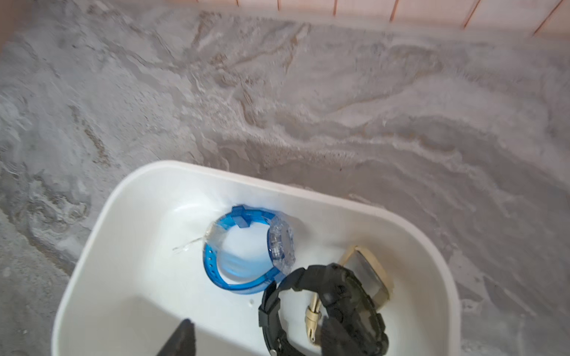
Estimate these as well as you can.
Input: The spot at pixel (395, 224) to the spot at pixel (385, 106), how far? In cm, please. Spell it out.
Output: fifteen centimetres
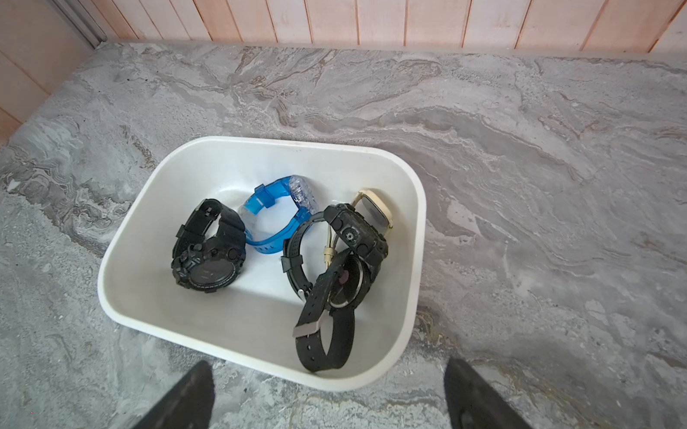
Input: The spot at pixel (453, 252) to the spot at pixel (496, 179), how far? In cm, please. Spell it out.
Output: eight centimetres
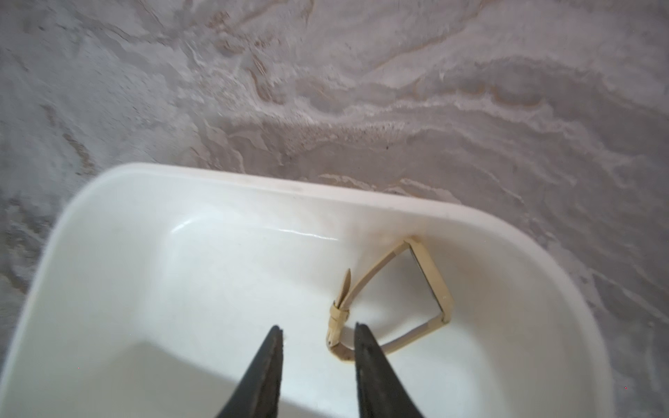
Input: The spot at pixel (289, 257) to the spot at pixel (453, 366), how far? In cm, please. Spell it out.
Output: eleven centimetres
